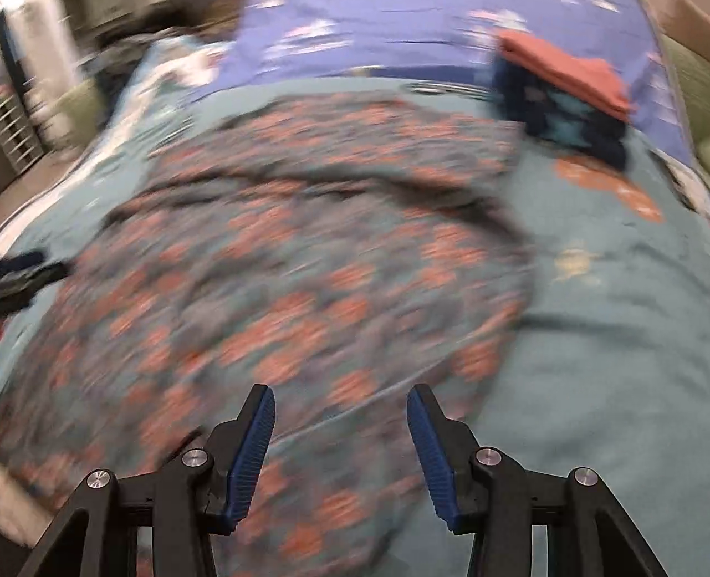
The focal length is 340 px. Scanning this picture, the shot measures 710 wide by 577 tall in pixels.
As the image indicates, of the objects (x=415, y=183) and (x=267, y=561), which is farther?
(x=415, y=183)

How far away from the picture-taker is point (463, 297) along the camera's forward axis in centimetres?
19.9

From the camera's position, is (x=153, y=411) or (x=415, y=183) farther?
(x=415, y=183)

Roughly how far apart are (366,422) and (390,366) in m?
0.033

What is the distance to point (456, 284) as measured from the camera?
0.205 metres

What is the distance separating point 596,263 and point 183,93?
45.31 inches

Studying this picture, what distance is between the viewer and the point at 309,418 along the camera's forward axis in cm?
16.5

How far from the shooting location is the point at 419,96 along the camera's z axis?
44.2 centimetres

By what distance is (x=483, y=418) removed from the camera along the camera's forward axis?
0.518 ft

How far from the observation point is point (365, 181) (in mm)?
273

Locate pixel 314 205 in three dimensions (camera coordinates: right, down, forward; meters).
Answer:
(-0.032, -0.067, 0.269)

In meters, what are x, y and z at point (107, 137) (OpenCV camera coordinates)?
(-0.808, -0.515, 0.831)

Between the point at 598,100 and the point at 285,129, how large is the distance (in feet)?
1.251

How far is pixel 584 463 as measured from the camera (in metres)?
0.137

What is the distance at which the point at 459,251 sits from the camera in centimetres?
22.3

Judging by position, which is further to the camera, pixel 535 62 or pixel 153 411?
pixel 535 62

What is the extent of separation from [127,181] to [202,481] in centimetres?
74.1

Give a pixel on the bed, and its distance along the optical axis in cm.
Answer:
(562,80), 28.3 cm
